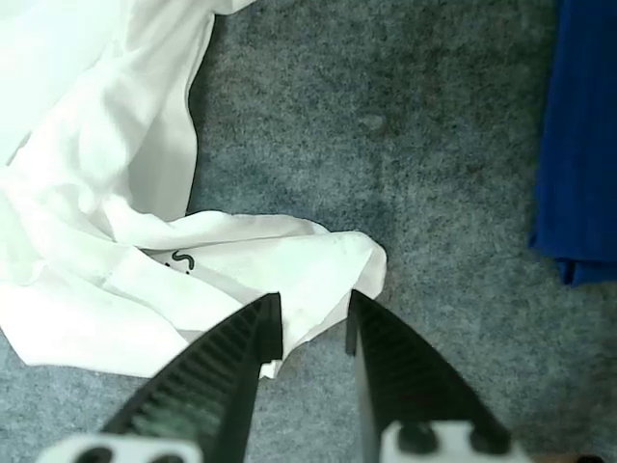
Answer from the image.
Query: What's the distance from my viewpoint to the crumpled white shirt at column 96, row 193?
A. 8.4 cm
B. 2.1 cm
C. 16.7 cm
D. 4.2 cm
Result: C
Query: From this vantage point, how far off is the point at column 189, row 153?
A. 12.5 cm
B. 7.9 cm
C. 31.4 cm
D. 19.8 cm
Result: D
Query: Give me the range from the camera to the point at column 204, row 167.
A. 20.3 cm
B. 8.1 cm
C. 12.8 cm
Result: A
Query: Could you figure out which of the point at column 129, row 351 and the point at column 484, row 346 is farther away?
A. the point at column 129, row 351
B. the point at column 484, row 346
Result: B
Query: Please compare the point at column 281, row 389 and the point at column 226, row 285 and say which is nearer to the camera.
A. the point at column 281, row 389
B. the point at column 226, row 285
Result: B
